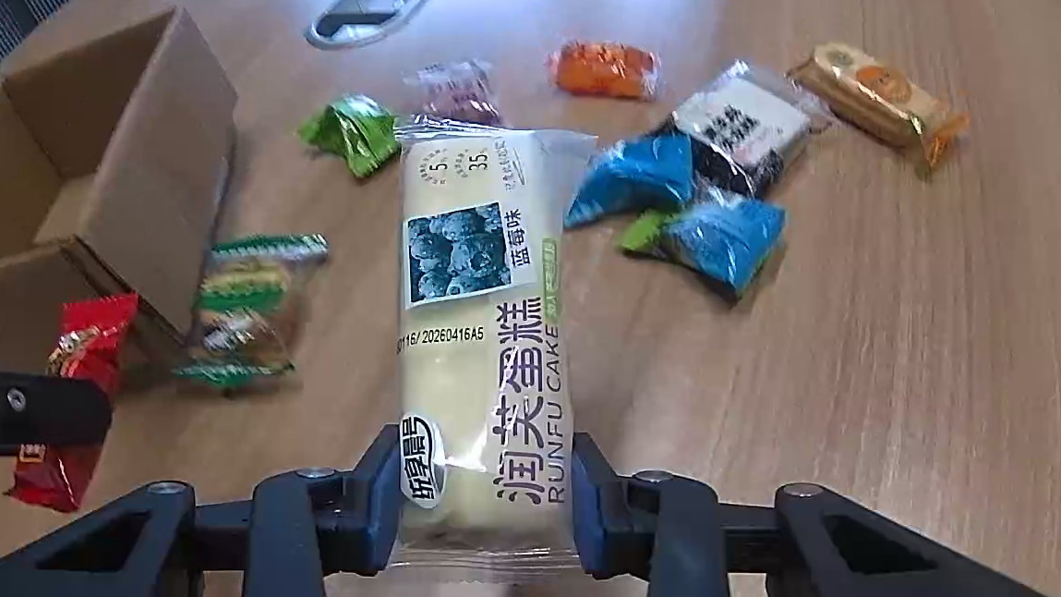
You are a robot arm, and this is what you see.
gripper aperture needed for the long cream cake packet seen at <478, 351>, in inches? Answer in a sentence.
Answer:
To fit around the long cream cake packet seen at <478, 351>, the fingers should spread 1.4 in.
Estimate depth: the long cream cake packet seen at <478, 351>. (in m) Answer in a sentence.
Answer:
The camera is separated from the long cream cake packet seen at <478, 351> by 0.141 m.
